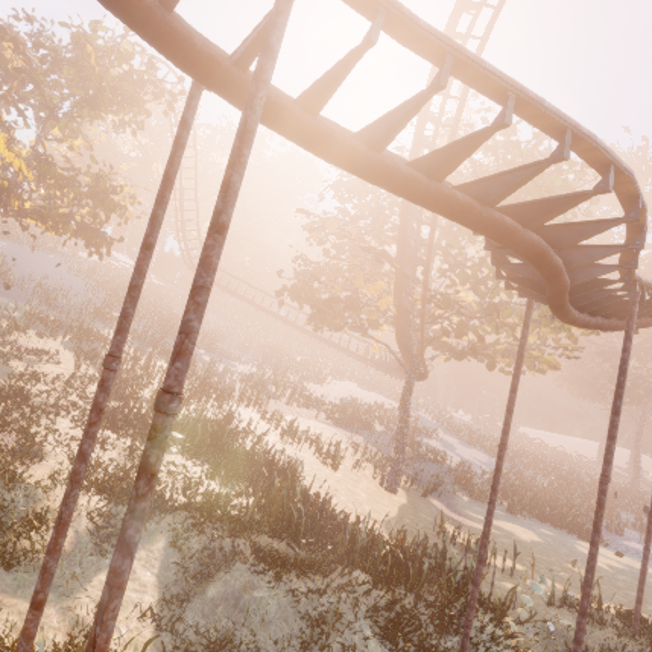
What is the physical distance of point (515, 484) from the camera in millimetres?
39758

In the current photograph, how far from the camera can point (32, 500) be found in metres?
12.0

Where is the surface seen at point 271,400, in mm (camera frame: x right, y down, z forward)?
(-3887, 4890, 33077)

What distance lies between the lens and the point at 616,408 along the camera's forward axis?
11180 mm

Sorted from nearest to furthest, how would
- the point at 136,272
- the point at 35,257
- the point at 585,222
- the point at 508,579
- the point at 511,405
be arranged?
the point at 136,272
the point at 585,222
the point at 511,405
the point at 508,579
the point at 35,257

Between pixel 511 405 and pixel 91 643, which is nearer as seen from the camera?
pixel 91 643

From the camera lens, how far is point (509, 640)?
14381 mm

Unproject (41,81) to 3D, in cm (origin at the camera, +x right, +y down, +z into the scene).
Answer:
(-1225, -1056, 1876)

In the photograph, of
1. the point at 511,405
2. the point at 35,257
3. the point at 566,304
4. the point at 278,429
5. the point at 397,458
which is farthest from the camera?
the point at 35,257

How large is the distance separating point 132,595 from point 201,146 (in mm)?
60327

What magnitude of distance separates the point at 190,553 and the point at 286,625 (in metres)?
2.93

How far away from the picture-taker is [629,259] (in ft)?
31.0

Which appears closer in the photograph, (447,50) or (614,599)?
(447,50)

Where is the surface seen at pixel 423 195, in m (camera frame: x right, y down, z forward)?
(1.13, -1.60, 5.94)

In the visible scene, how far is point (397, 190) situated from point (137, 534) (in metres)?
4.47

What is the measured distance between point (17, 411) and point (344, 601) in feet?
40.7

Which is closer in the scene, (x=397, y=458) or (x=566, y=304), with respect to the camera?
(x=566, y=304)

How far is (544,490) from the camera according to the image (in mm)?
40252

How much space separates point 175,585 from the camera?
1215 cm

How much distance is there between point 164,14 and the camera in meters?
4.16

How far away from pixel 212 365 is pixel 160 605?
2095 cm

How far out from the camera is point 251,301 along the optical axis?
148 ft

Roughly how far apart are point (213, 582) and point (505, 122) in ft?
38.7
